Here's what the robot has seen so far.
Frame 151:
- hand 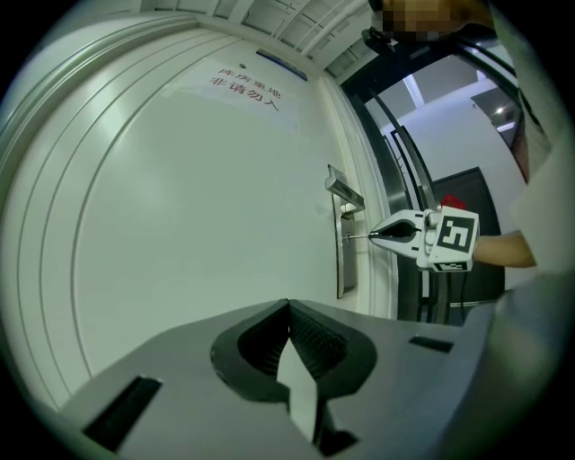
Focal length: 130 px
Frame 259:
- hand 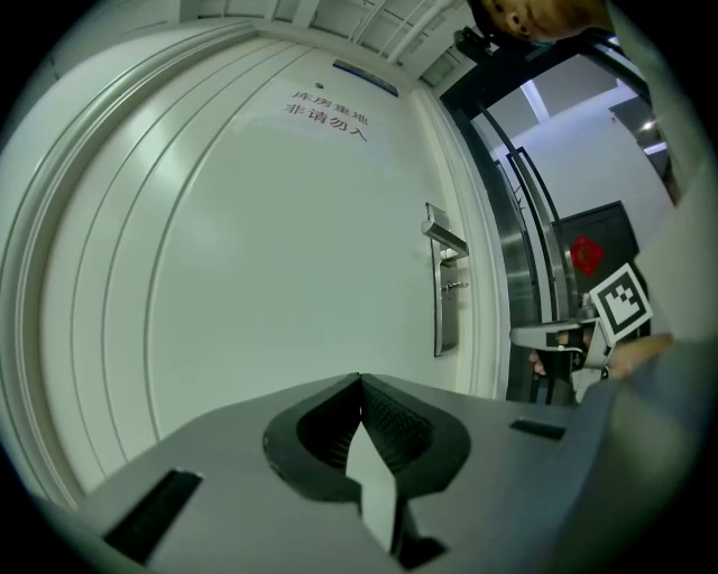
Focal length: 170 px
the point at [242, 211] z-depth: 0.18 meters
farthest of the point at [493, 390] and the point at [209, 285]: the point at [493, 390]
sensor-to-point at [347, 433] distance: 0.08 meters
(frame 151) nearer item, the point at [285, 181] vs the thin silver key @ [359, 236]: the point at [285, 181]
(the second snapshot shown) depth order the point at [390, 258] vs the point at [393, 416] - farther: the point at [390, 258]
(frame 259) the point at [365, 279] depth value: 0.25 meters
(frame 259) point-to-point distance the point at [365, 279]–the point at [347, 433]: 0.20 meters
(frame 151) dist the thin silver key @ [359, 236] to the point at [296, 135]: 0.31 meters
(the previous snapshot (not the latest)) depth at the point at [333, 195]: 0.32 meters
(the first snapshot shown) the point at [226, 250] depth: 0.17 meters
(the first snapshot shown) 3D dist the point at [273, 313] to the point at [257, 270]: 0.11 meters
